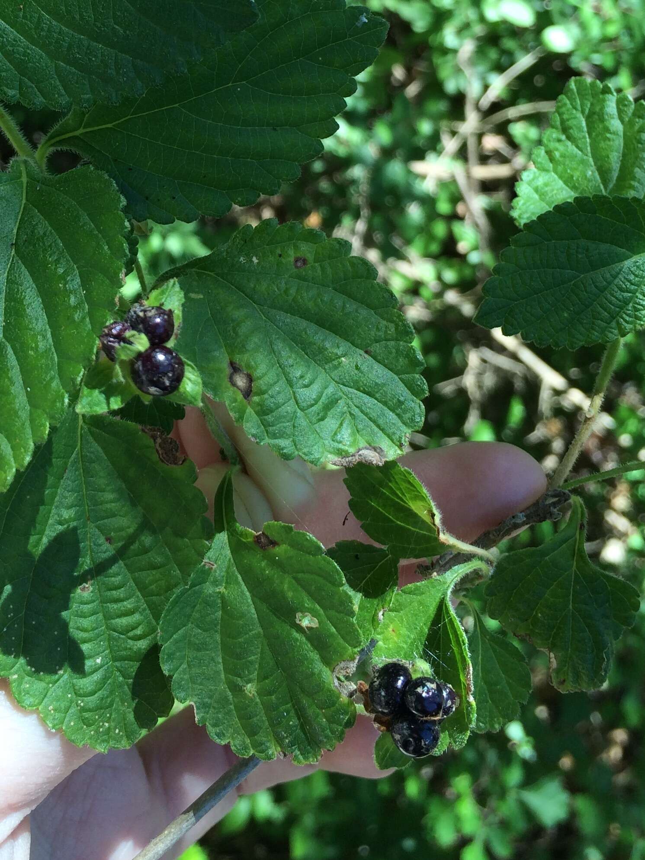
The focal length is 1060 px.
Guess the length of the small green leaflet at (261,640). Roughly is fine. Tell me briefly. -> The span of the small green leaflet at (261,640) along its longest direction is 2 inches.
